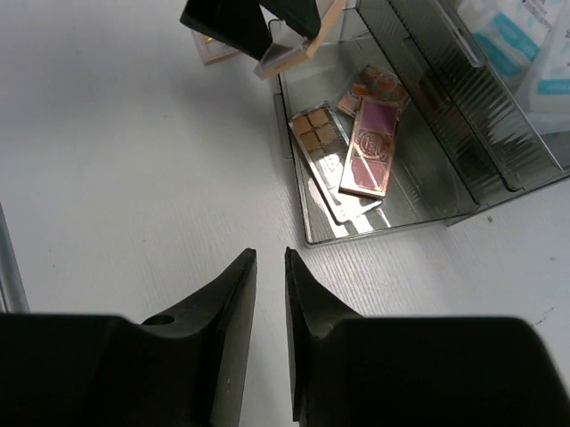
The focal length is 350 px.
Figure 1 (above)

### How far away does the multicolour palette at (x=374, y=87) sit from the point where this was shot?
385 millimeters

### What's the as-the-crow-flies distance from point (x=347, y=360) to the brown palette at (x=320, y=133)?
366 millimeters

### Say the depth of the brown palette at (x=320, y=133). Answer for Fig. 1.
380 millimeters

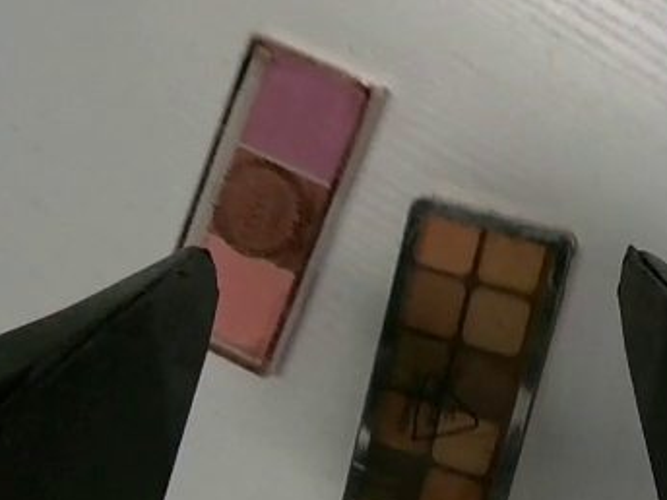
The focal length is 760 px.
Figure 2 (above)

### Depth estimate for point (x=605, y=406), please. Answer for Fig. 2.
234 millimeters

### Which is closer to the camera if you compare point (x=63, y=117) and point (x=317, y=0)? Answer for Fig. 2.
point (x=317, y=0)

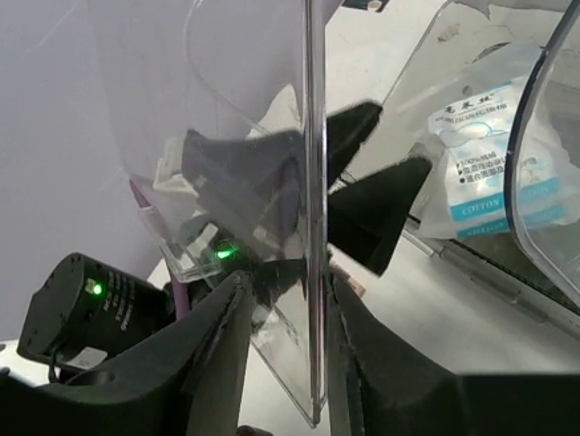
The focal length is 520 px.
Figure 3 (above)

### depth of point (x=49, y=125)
762 millimeters

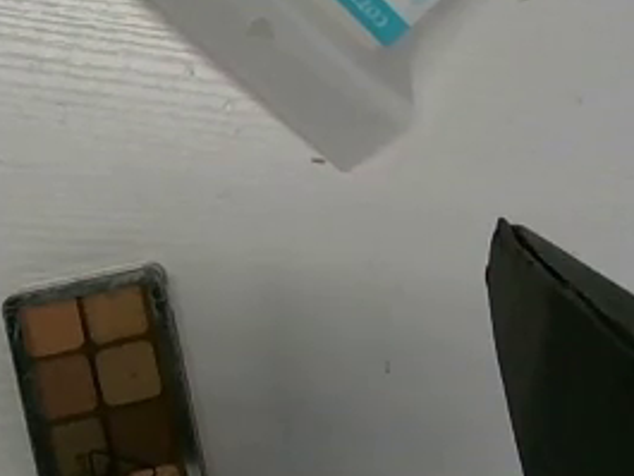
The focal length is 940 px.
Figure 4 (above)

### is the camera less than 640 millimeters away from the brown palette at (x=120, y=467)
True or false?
true

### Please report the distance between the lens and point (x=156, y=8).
303 millimeters

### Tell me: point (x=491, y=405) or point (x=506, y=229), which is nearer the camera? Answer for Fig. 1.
point (x=491, y=405)

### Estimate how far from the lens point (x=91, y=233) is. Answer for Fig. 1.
372 millimeters

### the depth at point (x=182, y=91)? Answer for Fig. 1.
406 millimeters

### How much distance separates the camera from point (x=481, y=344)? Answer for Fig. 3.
435 millimeters

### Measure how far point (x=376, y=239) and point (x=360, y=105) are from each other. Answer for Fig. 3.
81 millimeters

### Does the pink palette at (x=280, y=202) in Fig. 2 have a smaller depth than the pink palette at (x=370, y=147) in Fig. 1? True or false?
true

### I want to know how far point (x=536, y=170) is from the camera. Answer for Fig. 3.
293 millimeters

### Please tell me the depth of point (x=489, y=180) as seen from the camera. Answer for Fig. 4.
325 millimeters

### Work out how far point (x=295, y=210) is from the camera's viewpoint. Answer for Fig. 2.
249 millimeters

